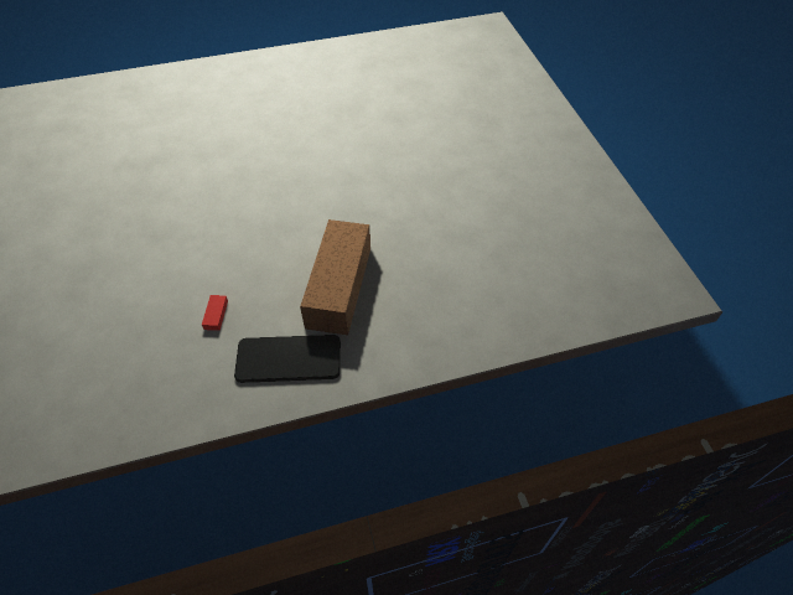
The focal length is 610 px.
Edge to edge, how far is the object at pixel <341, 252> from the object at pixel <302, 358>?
0.6 centimetres
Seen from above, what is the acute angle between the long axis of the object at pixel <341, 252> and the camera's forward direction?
10 degrees
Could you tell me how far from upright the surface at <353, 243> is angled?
90 degrees
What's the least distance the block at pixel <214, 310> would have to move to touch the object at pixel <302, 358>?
4.2 centimetres
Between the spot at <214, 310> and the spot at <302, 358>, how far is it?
16.8 centimetres
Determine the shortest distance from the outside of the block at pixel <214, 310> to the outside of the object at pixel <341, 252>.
13.2 centimetres
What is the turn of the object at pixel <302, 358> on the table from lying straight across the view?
3 degrees
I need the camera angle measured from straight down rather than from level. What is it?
37 degrees
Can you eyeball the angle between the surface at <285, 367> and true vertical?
90 degrees
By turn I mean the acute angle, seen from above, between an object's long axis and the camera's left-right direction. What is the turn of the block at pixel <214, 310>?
87 degrees
